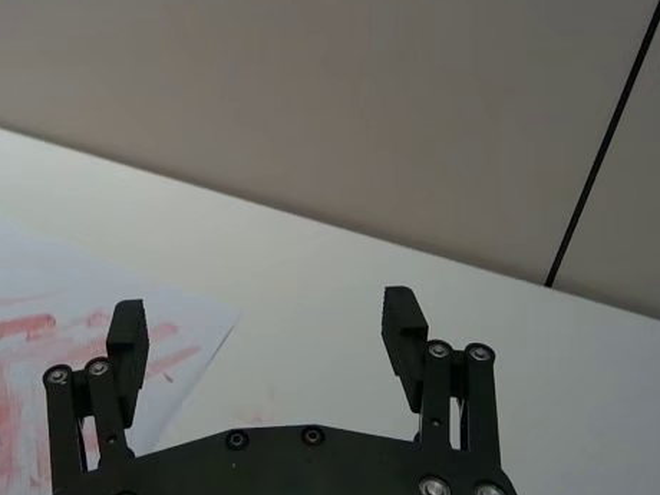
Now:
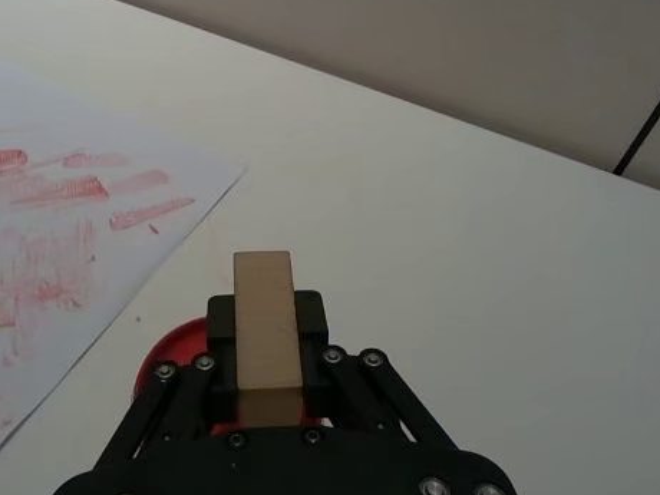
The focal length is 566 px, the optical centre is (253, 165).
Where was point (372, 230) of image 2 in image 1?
[348, 360]
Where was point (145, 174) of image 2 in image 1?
[156, 327]
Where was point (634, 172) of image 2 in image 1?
[562, 284]
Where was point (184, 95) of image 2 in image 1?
[181, 249]
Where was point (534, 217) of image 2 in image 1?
[481, 335]
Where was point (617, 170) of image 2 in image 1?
[548, 282]
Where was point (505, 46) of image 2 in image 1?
[443, 187]
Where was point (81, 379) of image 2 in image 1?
out of view
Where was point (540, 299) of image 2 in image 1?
hidden
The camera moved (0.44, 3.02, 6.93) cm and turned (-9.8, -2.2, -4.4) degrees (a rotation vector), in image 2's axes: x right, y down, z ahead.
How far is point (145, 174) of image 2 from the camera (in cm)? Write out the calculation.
Same point in image 1: (156, 327)
Lens distortion: small
With the camera's turn undone = (156, 327) rotated by (9.8, 2.2, 4.4) degrees = (173, 219)
Disparity in y = 219 - 174 = 45 px
Pixels from centre = 219 - 165 = 54 px
Depth = (focal length * move down - pixels from centre * move ahead) / disparity = (566 * 3.02 - 54 * 6.93) / 45 = (1709.32 - 374.22) / 45 = 1335.1 / 45 = 29.7 cm
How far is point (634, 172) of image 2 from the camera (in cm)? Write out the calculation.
Same point in image 1: (562, 284)
Lens distortion: small
With the camera's turn undone = (562, 284) rotated by (9.8, 2.2, 4.4) degrees = (576, 211)
Disparity in x = 576 - 634 = -58 px
Pixels from centre = 576 - 253 = 323 px
Depth = (focal length * move right - pixels from centre * move ahead) / disparity = (566 * 0.44 - 323 * 6.93) / (-58) = (249.04 - 2238.39) / (-58) = -1989.35 / (-58) = 34.3 cm
